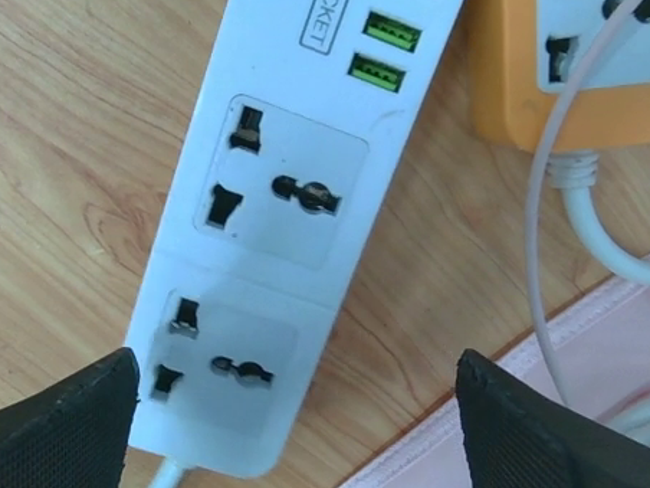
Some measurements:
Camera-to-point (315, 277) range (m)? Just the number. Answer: 0.153
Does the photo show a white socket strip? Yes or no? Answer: yes
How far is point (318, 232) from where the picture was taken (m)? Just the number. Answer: 0.151
